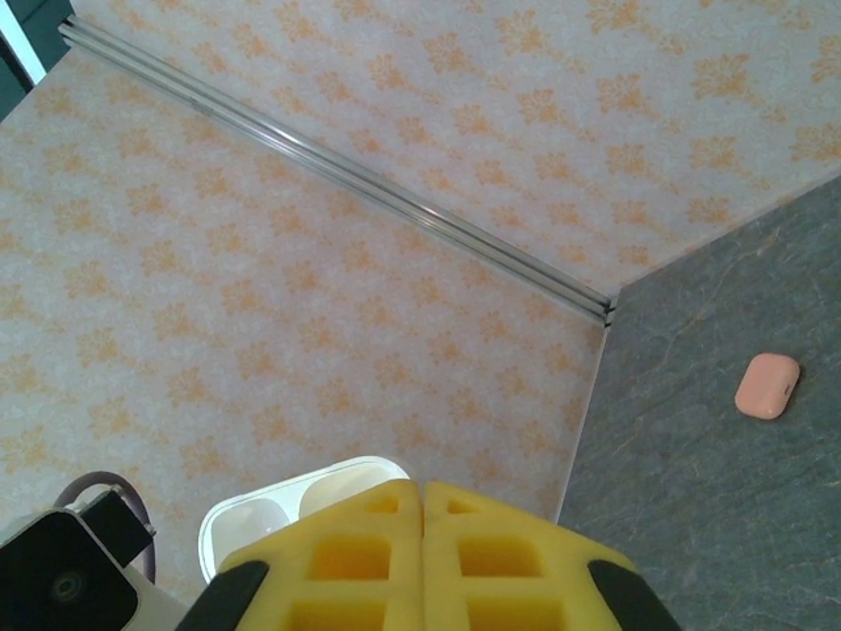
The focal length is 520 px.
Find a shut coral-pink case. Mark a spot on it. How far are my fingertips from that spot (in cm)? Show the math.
Where the fingertips would meet: pixel (427, 504), depth ≈ 9.3 cm
Shut coral-pink case: pixel (768, 385), depth ≈ 44.8 cm
Ahead = object depth - fingertip depth = 44.8 - 9.3 = 35.5 cm
Right of the fingertips ≈ 30.1 cm
Down from the fingertips ≈ 3.1 cm
Distance = sqrt(ahead^2 + right^2 + down^2) = sqrt(35.5^2 + 30.1^2 + 3.1^2) = 46.6 cm
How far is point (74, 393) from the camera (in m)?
0.65
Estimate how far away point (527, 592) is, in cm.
5.8
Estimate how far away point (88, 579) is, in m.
0.14
